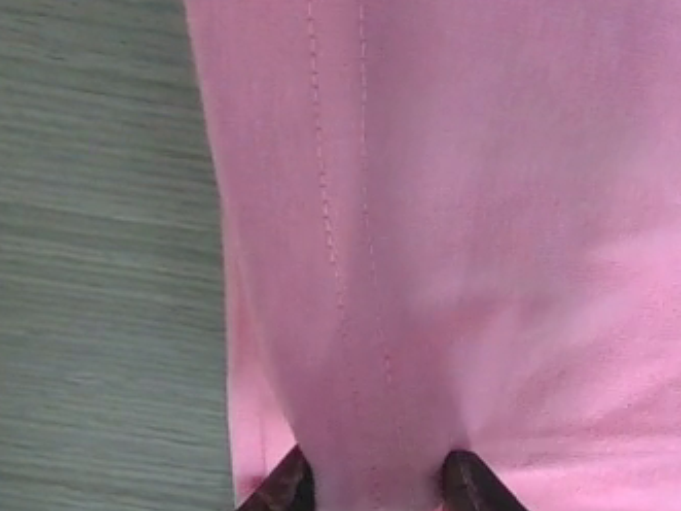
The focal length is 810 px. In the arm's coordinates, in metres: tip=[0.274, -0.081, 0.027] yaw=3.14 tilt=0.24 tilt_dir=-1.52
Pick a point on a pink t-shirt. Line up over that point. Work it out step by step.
Pink t-shirt: pixel (640, 184)
Where the gripper would land: (385, 438)
Offset right in the picture ≈ 0.041 m
Offset up in the picture ≈ 0.050 m
Picture right, in the arm's axes = (cos(yaw), sin(yaw)) = (cos(3.14), sin(3.14)) = (-1.000, 0.002)
Picture up, in the arm's axes = (-sin(yaw), cos(yaw)) = (-0.002, -1.000)
Move = offset right × picture right + offset up × picture up = 0.041 × (-1.000, 0.002) + 0.050 × (-0.002, -1.000) = (-0.041, -0.050) m
Goal = tip + move = (0.274, -0.081) + (-0.041, -0.050) = (0.233, -0.131) m
Distance to move = √((-0.041)² + (-0.050)²) = 0.065 m
Lined up before moving (within 0.02 m)? 0.065 ≥ 0.02, so no
